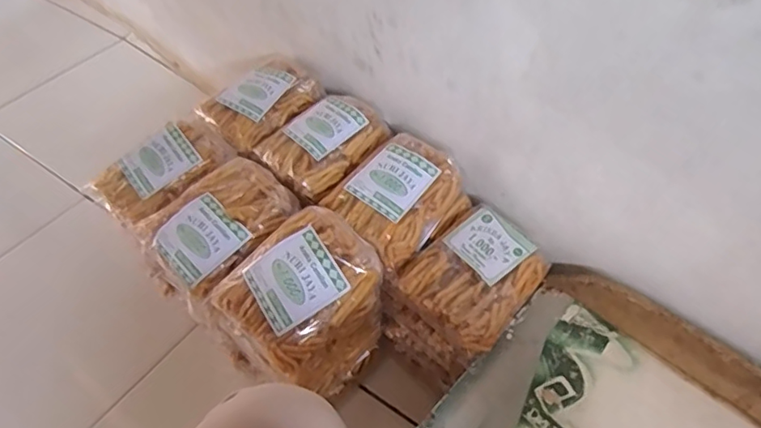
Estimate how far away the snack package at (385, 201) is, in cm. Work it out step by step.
Edge pixels: (360, 236), (448, 155)
Real size: about 16.3 cm
Apparent size = sqrt((448 - 360)^2 + (236 - 155)^2) = 120 px
Focal length: about 550 px
Distance = focal length * real size / apparent size = 550 * 16.3 / 120 = 74.7 cm
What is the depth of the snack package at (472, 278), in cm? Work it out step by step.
Edge pixels: (434, 322), (523, 233)
Real size: about 16.4 cm
Apparent size = sqrt((523 - 434)^2 + (322 - 233)^2) = 126 px
Distance = focal length * real size / apparent size = 550 * 16.4 / 126 = 71.6 cm
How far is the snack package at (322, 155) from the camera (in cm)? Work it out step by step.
Edge pixels: (280, 180), (367, 103)
Real size: about 17.1 cm
Apparent size = sqrt((367 - 280)^2 + (180 - 103)^2) = 116 px
Distance = focal length * real size / apparent size = 550 * 17.1 / 116 = 81.1 cm
